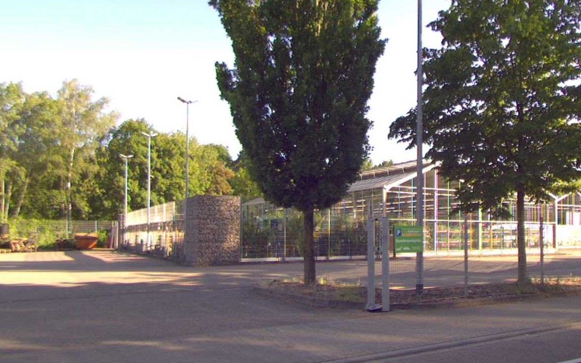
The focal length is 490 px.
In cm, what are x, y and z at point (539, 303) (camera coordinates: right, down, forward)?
(479, 225, 892)

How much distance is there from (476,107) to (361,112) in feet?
8.66

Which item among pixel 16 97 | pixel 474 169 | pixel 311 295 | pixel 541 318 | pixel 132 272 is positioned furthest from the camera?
pixel 16 97

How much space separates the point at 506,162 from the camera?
1101 cm

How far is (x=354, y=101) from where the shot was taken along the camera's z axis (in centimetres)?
1149

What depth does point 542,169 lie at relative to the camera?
12375 millimetres

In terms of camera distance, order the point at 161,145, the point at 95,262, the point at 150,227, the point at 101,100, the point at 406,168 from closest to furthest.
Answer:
the point at 95,262
the point at 406,168
the point at 150,227
the point at 101,100
the point at 161,145

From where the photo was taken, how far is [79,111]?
55.3 meters

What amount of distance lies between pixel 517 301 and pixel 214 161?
55.9 meters

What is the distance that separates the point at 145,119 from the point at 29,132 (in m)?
12.2

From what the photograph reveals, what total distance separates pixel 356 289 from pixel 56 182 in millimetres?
55019

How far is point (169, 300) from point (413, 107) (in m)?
7.11

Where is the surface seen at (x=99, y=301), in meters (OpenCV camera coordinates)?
(-3.68, 2.25, 9.77)

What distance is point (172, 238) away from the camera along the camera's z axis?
27.8m

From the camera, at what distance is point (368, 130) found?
499 inches

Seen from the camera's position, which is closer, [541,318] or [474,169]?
[541,318]

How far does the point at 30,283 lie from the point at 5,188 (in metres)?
44.0

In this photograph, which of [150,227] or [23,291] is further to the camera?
[150,227]

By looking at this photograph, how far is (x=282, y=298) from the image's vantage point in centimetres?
1000

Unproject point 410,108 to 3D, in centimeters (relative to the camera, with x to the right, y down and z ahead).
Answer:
(307, -179, 1238)

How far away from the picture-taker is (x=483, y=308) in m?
8.43

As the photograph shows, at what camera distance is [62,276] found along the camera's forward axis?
15.2 metres

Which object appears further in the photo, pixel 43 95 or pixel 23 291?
pixel 43 95
